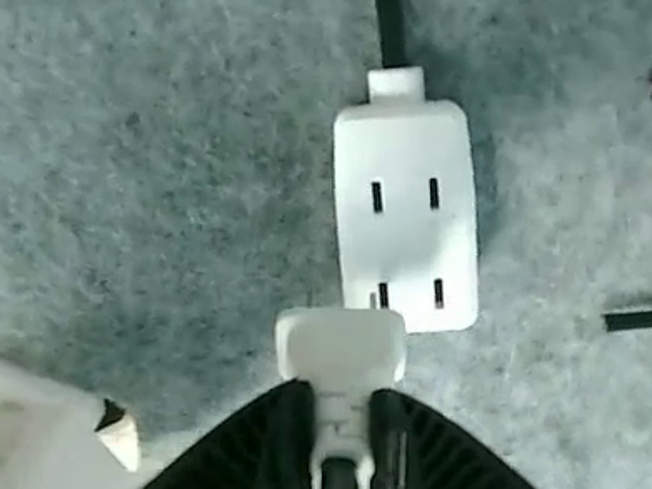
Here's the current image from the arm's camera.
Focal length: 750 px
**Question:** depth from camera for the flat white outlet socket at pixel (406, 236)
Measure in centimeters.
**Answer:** It's about 16.6 centimeters away.

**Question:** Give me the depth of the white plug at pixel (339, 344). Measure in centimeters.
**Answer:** 13.4 centimeters or so.

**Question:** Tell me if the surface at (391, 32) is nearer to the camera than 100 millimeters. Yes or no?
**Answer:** no

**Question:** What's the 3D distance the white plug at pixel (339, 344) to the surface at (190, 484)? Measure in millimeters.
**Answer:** approx 44 millimeters

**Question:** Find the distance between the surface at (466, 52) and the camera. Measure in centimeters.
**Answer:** 16.4 centimeters.

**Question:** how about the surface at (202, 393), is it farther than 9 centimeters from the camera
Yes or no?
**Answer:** yes

